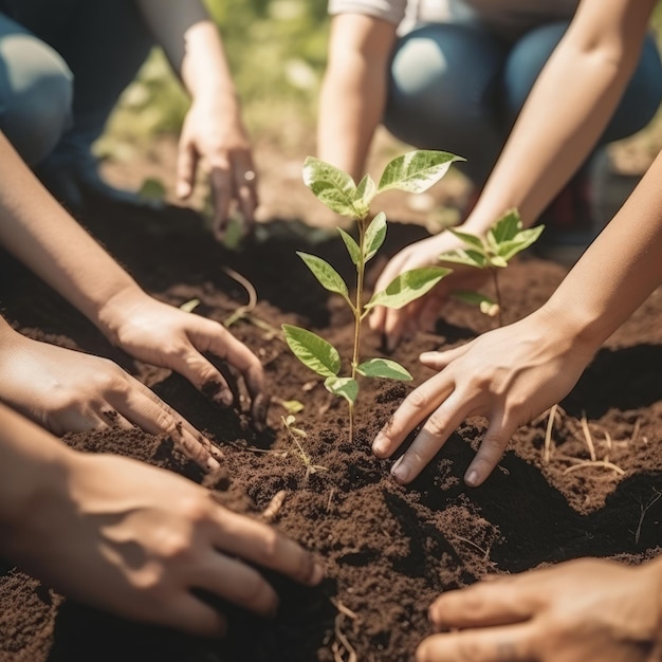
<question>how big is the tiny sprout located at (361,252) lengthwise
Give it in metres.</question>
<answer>0.230 metres.</answer>
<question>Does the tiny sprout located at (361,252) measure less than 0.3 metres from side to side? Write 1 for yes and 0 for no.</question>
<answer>1</answer>
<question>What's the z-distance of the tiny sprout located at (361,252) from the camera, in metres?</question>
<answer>I'd estimate 1.058 metres.</answer>
